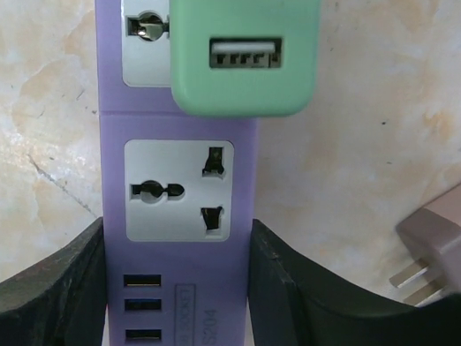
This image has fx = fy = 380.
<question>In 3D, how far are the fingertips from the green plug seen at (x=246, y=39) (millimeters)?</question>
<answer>The gap is 97 millimetres.</answer>
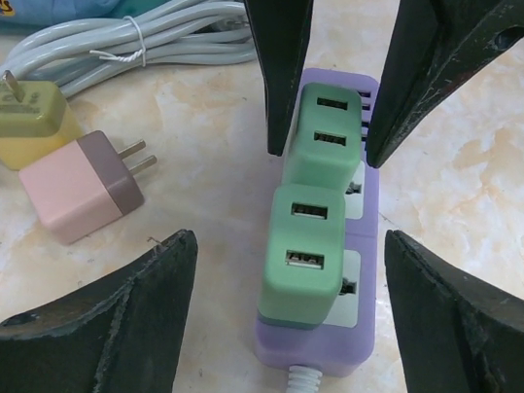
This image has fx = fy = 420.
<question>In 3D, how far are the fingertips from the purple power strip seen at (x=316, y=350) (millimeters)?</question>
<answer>The gap is 48 millimetres.</answer>
